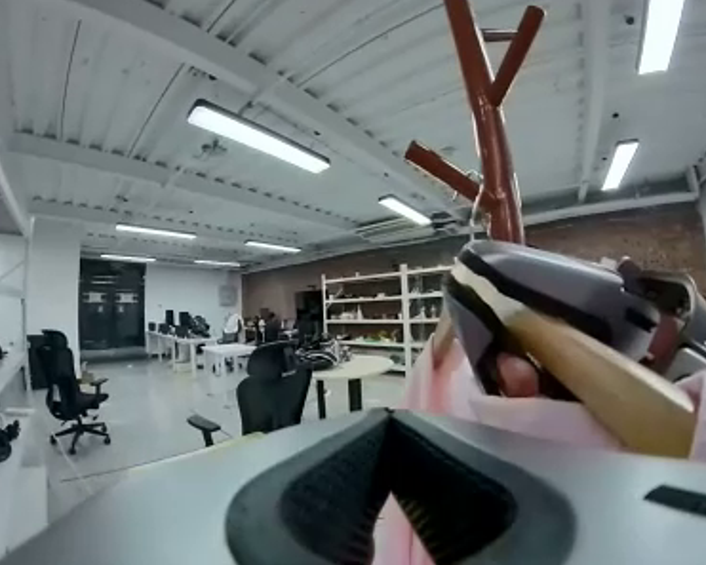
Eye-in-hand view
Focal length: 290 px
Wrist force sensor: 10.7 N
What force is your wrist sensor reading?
My wrist force sensor reads 10.7 N.
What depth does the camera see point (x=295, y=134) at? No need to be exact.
2.6 metres
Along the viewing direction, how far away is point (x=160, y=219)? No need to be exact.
4.5 metres
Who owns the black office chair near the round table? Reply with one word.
Unknown
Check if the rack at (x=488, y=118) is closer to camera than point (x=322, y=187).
yes
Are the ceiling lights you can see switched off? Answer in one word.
No
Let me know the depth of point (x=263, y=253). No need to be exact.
5.4 metres
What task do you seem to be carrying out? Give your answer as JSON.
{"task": "handling a hanger with pink fabric at a coat stand"}
